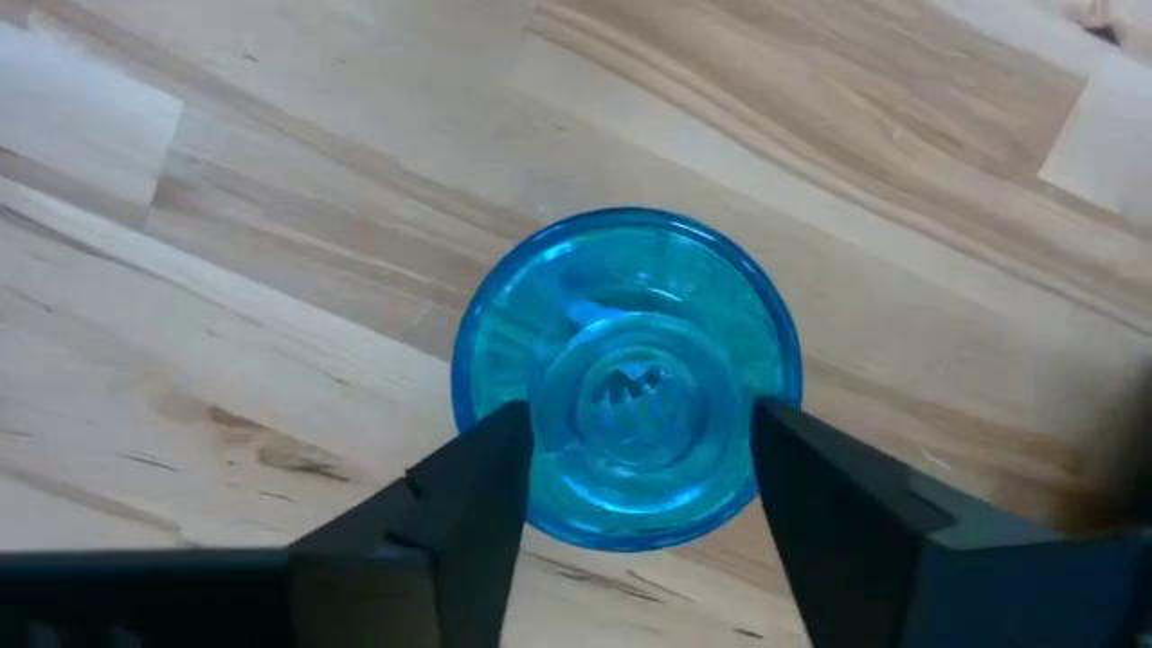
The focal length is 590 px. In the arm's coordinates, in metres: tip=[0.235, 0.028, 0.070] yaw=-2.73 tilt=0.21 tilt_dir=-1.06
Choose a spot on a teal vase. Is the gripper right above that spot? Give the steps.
Teal vase: pixel (627, 375)
Spot straight below the gripper: (640, 415)
Gap right in the image ≈ -0.002 m
Gap up in the image ≈ 0.007 m
Image right, in the arm's axes = (cos(yaw), sin(yaw)) = (cos(-2.73), sin(-2.73)) = (-0.916, -0.400)
Image up, in the arm's axes = (-sin(yaw), cos(yaw)) = (0.400, -0.916)
Move = gap right * image right + gap up * image up = -0.002 * (-0.916, -0.400) + 0.007 * (0.400, -0.916) = (0.005, -0.006) m
Target = tip + move = (0.235, 0.028) + (0.005, -0.006) = (0.240, 0.022) m
Distance to move = sqrt(0.005^2 + (-0.006)^2) = 0.008 m
Lined up (within 0.02 m)? 0.008 < 0.02, so yes
